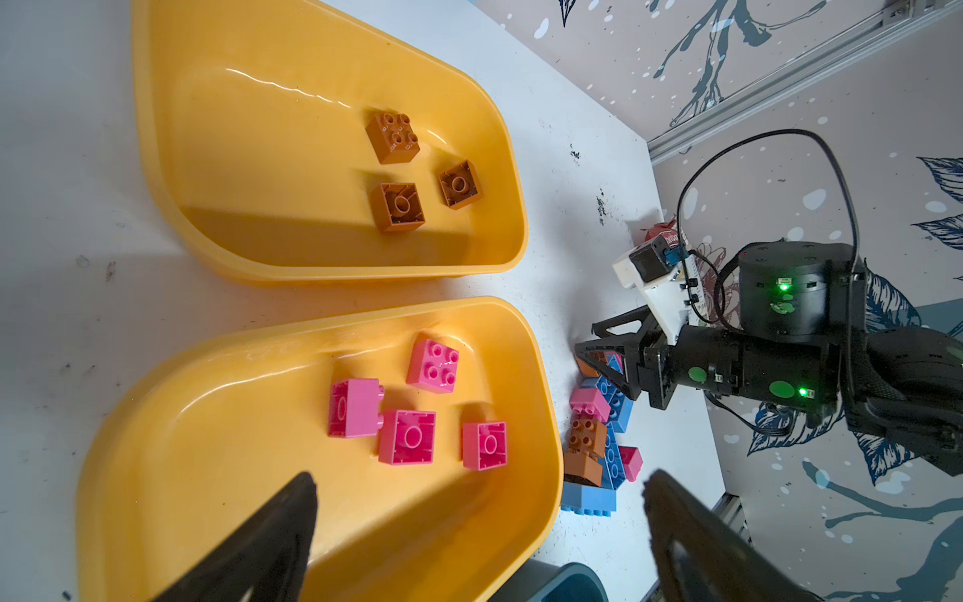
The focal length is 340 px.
Q1. How far forward along the approach axis does the pink lego at <483, 435> sit relative to the gripper's fingertips? Round it.
A1. 14cm

Q2. tool tip to the small brown lego at <392, 136>, distance please
Round it.
A2. 25cm

Q3. Say whether the studded pink cube at <433, 370> is left of the gripper.
A3. yes

Q4. What's the forward offset of the studded pink cube at <433, 370> from the fingertips along the tool axis? Round it.
A4. 14cm

